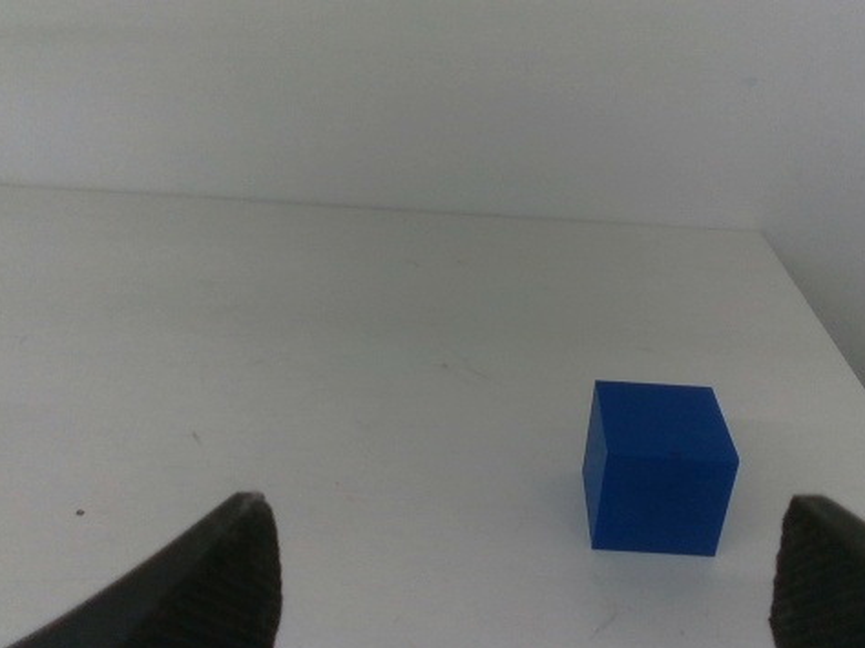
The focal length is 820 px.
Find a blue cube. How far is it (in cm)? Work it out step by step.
Position in the image: (654, 464)
Edges: (656, 551), (666, 385)
Span in the image = √((666 − 656)² + (551 − 385)²) = 166 px
Real span ≈ 6.9 cm
Distance = focal length × real span ÷ span in the image = 820 × 6.9 ÷ 166 = 34.1 cm
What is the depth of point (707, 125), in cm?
62.0
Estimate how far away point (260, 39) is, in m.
0.595
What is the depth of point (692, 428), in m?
0.333
